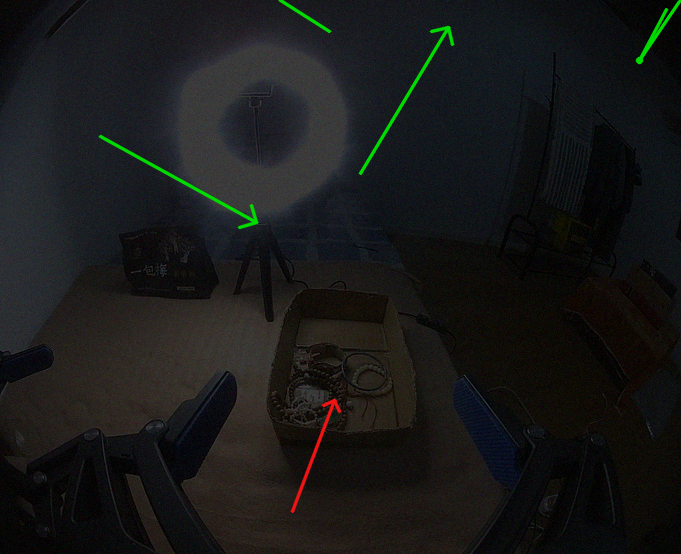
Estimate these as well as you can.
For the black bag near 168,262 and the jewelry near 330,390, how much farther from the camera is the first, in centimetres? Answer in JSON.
{"estimate_cm": 12.7}
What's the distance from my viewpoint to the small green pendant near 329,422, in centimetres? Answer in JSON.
{"estimate_cm": 31.1}
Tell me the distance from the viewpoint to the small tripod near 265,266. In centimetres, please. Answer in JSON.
{"estimate_cm": 47.0}
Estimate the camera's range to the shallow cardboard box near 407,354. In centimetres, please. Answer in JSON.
{"estimate_cm": 35.3}
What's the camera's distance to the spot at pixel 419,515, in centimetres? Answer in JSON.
{"estimate_cm": 21.8}
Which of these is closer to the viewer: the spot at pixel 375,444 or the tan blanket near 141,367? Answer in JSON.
{"estimate": "spot at pixel 375,444"}
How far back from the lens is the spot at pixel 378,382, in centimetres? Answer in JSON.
{"estimate_cm": 37.8}
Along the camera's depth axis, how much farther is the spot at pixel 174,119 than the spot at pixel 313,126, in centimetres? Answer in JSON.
{"estimate_cm": 54.5}
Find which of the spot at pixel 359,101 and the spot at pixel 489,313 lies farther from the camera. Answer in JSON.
{"estimate": "spot at pixel 359,101"}
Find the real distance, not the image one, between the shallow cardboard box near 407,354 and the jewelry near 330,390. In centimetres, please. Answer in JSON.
{"estimate_cm": 11.9}
